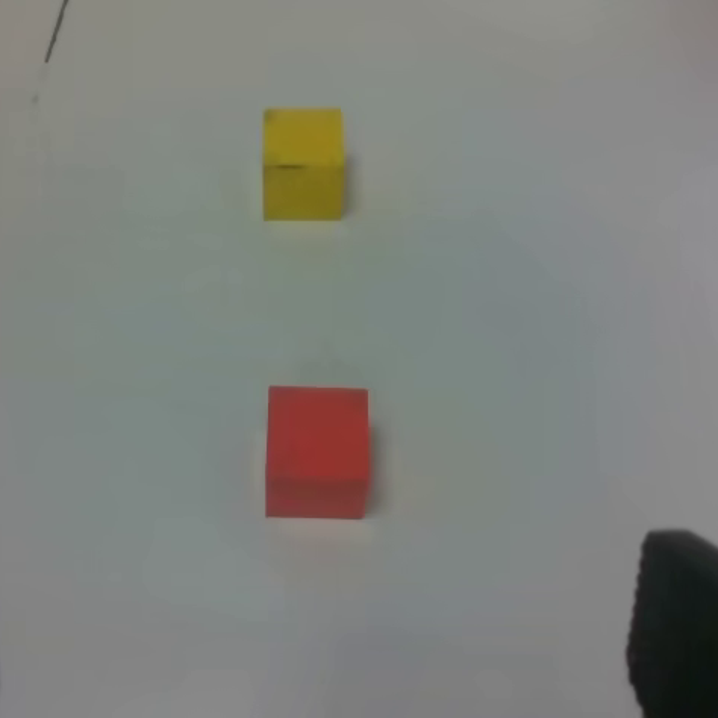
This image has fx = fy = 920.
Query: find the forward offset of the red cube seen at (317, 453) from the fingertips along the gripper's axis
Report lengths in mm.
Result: 214 millimetres
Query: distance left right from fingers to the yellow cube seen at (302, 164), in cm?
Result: 2.3 centimetres to the right
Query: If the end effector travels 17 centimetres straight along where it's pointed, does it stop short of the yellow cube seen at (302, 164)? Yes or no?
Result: yes
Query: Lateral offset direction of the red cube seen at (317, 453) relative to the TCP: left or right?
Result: right
